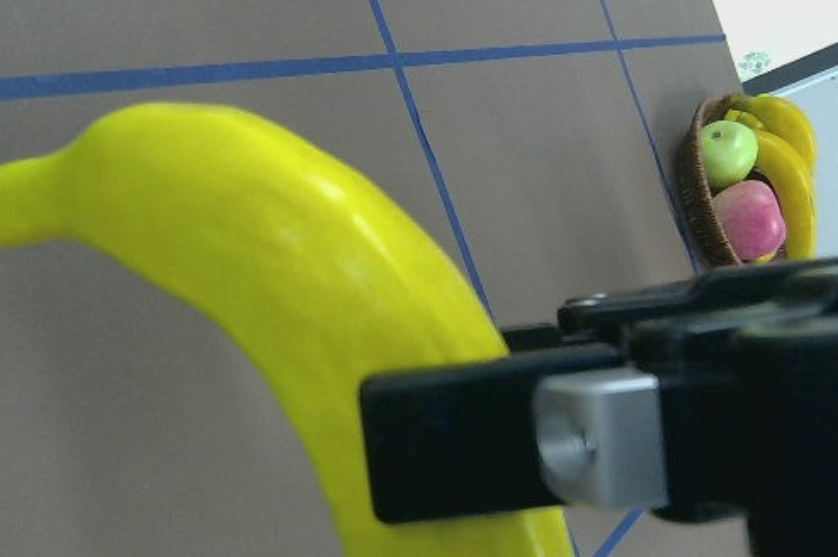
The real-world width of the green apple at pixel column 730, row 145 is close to 5.5 cm.
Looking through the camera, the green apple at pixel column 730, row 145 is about 84.9 cm away.
